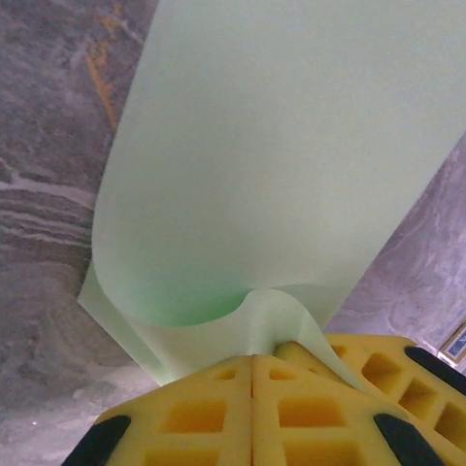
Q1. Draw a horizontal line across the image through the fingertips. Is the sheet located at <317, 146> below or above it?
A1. above

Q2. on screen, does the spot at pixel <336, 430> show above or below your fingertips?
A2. below

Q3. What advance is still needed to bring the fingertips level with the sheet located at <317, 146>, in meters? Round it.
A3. ~0.02 meters

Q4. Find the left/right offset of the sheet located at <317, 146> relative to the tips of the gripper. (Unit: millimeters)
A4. 15 millimeters right

